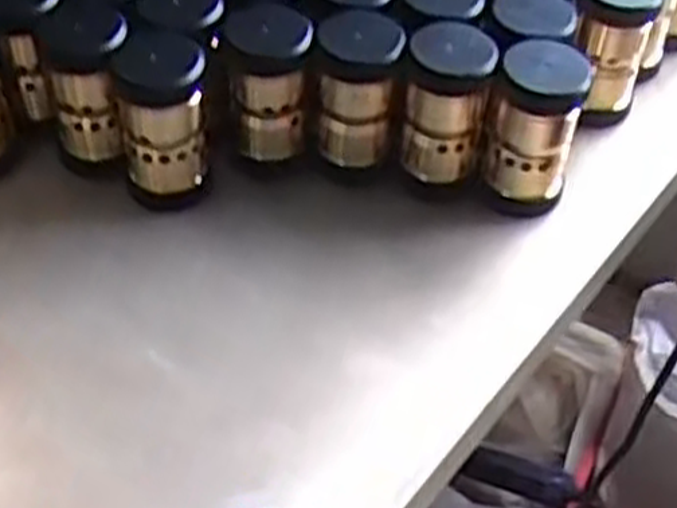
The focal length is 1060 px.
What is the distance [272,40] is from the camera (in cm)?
51.9

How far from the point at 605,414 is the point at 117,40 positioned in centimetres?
75.9

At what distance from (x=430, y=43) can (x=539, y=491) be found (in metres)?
0.686

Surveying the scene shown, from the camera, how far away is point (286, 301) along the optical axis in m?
0.510

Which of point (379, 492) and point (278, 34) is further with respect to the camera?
point (278, 34)

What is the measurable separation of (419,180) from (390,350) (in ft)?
0.346

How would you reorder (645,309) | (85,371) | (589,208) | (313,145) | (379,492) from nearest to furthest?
(379,492) < (85,371) < (313,145) < (589,208) < (645,309)

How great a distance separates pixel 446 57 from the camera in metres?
0.505

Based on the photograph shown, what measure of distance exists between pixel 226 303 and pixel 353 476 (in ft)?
0.367

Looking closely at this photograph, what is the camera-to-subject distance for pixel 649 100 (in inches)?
24.22

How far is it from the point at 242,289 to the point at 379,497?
129mm

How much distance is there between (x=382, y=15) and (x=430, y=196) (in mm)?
97

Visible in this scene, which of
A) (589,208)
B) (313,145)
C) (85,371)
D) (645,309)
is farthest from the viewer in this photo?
(645,309)

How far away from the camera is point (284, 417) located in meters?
0.472

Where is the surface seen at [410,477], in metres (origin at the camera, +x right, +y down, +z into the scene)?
(0.030, 0.094, 0.446)

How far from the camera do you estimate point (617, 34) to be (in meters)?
0.539

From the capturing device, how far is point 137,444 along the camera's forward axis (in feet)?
1.525

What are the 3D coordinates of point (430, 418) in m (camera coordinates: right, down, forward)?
(0.042, 0.074, 0.478)

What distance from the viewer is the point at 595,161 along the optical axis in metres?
0.614

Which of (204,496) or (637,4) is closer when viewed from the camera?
(204,496)

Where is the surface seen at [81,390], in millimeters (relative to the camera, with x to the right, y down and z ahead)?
(-118, 62, 484)

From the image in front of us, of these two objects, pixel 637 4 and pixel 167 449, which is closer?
pixel 167 449

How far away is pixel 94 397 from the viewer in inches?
18.97
